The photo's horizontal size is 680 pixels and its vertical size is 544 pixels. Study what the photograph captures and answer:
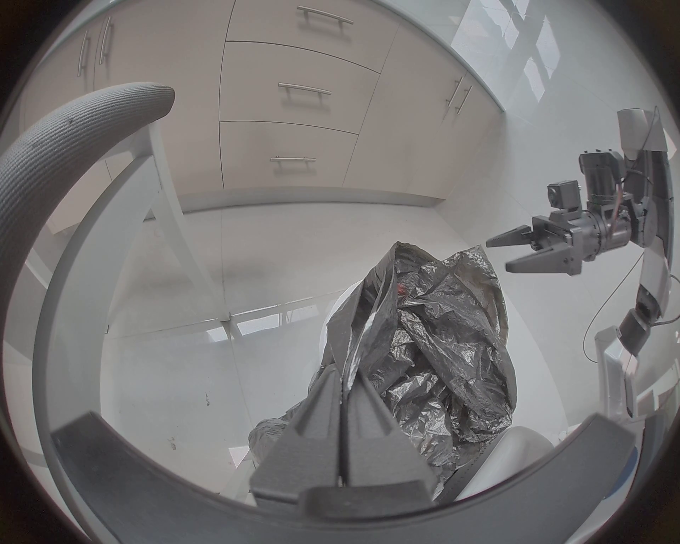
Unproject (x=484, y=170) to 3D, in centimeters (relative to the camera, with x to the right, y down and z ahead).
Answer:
(82.9, -59.2, 79.4)

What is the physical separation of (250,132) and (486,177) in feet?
3.834

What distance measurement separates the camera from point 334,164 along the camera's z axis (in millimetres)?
622

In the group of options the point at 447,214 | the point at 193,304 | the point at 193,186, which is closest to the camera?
the point at 193,304

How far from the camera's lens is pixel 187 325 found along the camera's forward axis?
35.9cm

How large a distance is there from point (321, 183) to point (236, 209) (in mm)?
349

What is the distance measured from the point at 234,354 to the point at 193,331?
0.122 meters

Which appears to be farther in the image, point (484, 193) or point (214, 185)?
point (484, 193)

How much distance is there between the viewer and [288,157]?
527 millimetres

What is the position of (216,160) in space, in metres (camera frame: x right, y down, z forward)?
(-0.375, -0.340, 0.434)

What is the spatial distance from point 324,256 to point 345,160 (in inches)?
14.83

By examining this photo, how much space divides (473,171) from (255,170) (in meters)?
1.157

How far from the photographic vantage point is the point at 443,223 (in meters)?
1.088

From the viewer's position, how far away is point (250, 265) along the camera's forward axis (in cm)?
51.4

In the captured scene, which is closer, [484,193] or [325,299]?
[325,299]

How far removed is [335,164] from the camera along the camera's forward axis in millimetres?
625

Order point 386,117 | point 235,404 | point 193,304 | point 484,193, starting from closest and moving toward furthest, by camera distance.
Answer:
point 235,404 → point 193,304 → point 386,117 → point 484,193

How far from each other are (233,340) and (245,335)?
0.029m

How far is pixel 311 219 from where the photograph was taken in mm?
716

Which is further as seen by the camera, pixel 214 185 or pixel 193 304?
pixel 214 185

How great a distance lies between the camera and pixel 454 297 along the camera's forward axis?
0.146 metres

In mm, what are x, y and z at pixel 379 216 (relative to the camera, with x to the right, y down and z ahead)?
(197, -283, 878)

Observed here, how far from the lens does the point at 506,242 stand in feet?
0.701
